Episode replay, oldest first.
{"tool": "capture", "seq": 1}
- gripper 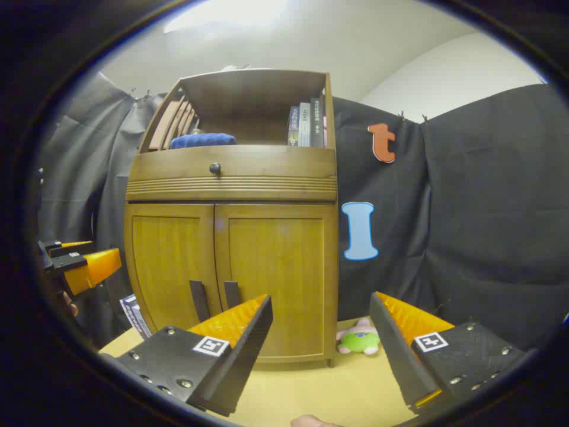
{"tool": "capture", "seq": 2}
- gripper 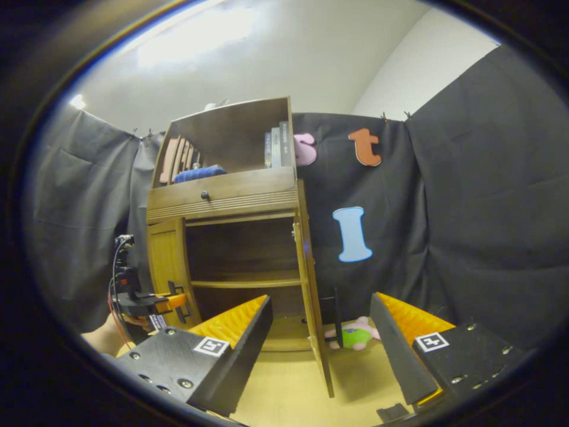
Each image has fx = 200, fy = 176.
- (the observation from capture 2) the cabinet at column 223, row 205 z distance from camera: 0.546 metres
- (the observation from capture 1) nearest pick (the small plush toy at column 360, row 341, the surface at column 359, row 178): the small plush toy at column 360, row 341
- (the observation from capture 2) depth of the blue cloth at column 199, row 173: 0.602 metres
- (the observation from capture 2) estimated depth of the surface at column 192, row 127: 0.763 metres
